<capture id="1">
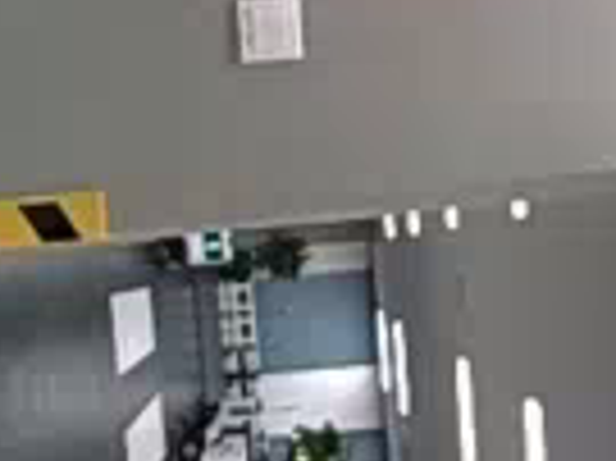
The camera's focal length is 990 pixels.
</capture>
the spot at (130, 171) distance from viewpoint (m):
1.96
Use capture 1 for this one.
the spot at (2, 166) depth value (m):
1.95
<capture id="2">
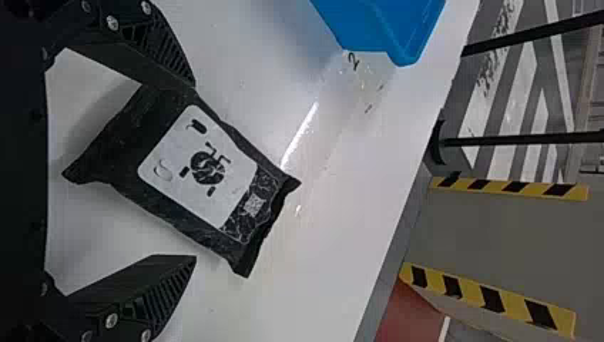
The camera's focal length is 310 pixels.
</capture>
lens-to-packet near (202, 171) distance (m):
0.20
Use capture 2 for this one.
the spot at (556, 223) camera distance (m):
1.47
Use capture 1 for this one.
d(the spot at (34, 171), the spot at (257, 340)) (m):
10.84
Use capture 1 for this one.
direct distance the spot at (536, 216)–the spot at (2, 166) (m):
4.56
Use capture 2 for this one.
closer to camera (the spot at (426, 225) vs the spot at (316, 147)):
spot at (316, 147)
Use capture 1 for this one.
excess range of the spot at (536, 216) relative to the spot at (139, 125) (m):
4.11
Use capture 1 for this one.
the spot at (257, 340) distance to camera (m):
12.68
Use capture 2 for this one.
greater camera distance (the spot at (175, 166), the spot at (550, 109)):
spot at (550, 109)
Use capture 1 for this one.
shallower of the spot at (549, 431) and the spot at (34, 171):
spot at (34, 171)
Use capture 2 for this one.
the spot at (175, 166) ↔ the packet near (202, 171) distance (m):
0.02
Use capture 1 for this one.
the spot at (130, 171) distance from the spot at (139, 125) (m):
0.09
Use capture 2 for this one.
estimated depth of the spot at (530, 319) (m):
1.35
